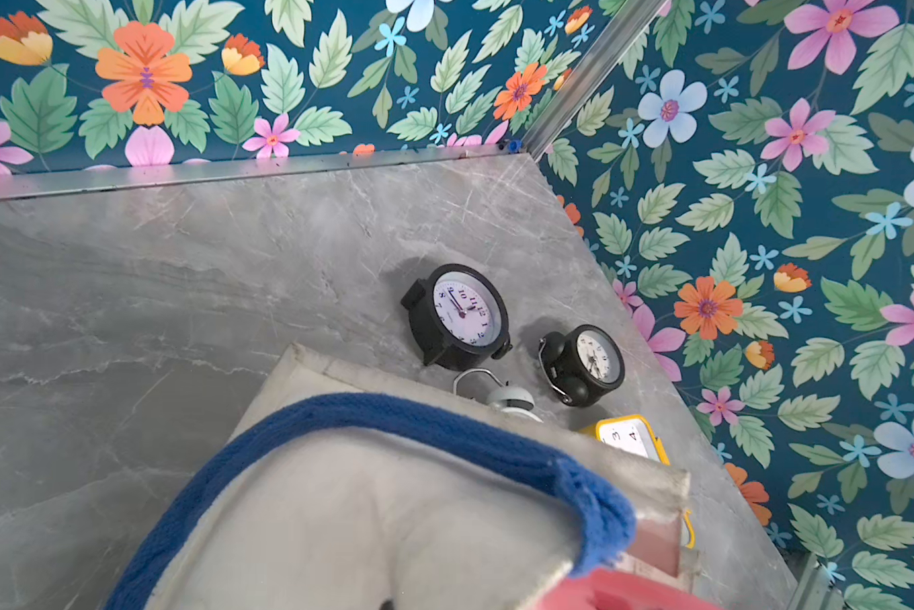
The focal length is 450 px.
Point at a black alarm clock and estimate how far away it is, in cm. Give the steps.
Pixel: (459, 320)
Edges: (439, 266), (475, 366)
Size in the image = √((475 − 439)² + (366 − 266)²) = 106 px
True size ≈ 10.8 cm
Depth = focal length × true size ÷ size in the image = 450 × 10.8 ÷ 106 = 45.8 cm
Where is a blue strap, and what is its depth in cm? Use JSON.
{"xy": [593, 505], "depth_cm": 9.6}
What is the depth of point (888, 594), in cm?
58.1
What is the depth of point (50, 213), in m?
0.36
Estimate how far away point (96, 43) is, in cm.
33.3
